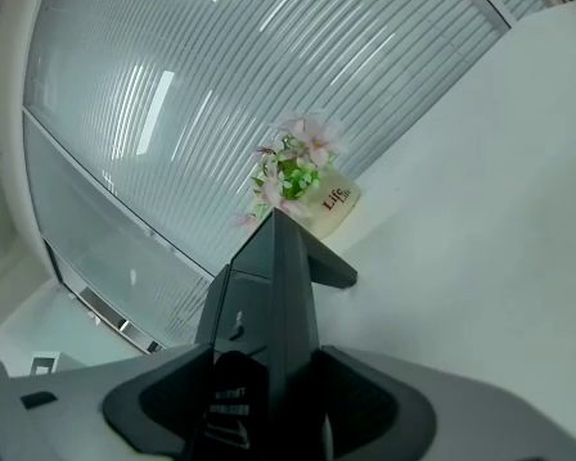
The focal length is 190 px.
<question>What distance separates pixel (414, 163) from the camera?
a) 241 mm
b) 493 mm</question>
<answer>a) 241 mm</answer>
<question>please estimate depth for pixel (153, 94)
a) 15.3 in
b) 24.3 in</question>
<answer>a) 15.3 in</answer>
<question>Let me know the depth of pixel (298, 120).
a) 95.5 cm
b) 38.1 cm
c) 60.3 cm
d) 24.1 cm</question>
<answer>d) 24.1 cm</answer>
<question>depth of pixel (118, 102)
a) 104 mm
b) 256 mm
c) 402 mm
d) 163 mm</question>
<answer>c) 402 mm</answer>
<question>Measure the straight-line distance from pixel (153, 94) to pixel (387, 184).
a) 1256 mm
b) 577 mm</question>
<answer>b) 577 mm</answer>
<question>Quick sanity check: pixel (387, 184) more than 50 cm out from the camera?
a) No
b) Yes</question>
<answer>a) No</answer>
